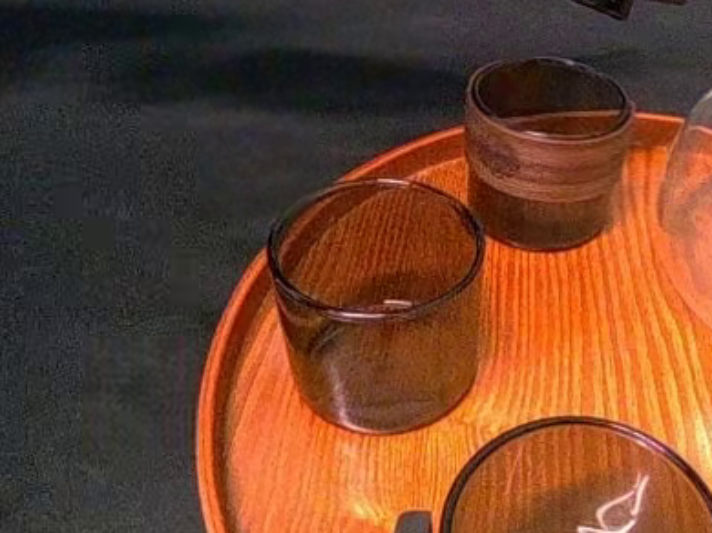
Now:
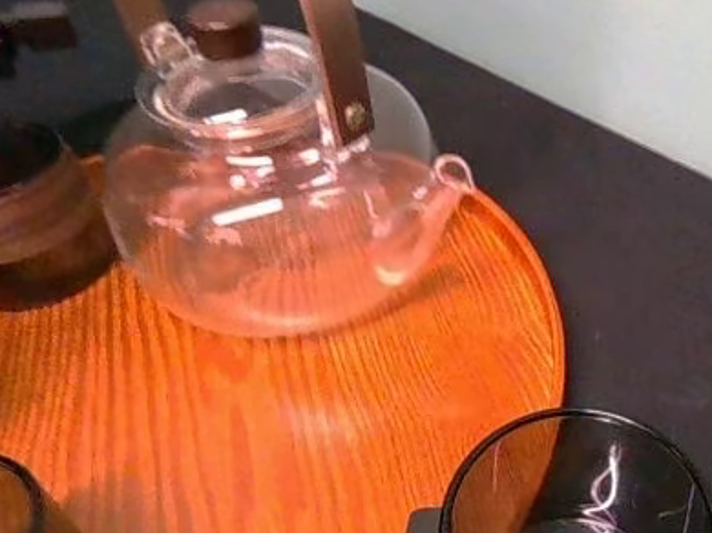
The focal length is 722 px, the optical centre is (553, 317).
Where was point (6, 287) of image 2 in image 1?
[530, 224]
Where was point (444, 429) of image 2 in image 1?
out of view
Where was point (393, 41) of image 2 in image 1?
out of view
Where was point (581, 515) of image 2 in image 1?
out of view
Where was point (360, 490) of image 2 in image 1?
out of view
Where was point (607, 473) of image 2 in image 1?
out of view
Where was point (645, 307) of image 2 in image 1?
out of view
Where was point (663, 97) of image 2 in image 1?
out of view
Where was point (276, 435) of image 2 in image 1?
out of view
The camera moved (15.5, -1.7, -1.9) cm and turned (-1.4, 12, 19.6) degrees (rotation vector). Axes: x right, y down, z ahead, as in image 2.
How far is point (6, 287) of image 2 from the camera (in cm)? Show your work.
Match in image 1: (530, 224)
Lens distortion: too large to triangulate
Depth ≈ 31.4 cm
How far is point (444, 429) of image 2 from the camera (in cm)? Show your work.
Match in image 1: out of view, so can't triangulate
Depth ≈ 28.2 cm
